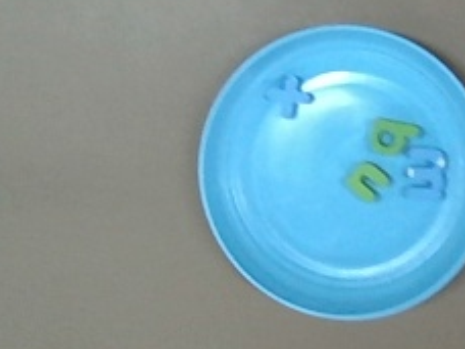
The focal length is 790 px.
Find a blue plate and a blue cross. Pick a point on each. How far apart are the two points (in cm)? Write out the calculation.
Blue plate: at (347, 164), depth: about 54.9 cm
Blue cross: at (284, 94), depth: about 54.8 cm
Difference across the image: about 6.5 cm
Depth difference = 54.9 - 54.8 = 0.1 cm
Straight-line distance = sqrt(difference across the image^2 + depth difference^2) = sqrt(6.5^2 + 0.1^2) = 6.5 cm
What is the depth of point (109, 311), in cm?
58.8
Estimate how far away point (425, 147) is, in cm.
53.8
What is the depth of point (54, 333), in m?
0.596
